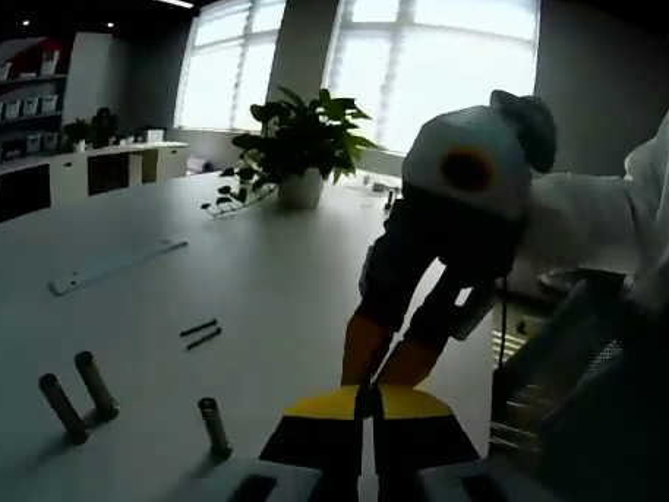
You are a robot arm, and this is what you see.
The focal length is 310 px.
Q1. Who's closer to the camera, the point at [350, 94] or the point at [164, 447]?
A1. point at [164, 447]

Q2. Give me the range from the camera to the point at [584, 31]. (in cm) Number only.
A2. 133

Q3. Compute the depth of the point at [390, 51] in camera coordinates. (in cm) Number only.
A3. 219

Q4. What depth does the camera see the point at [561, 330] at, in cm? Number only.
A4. 26

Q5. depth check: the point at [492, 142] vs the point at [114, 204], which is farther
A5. point at [114, 204]

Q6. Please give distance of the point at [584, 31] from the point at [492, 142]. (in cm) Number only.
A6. 274

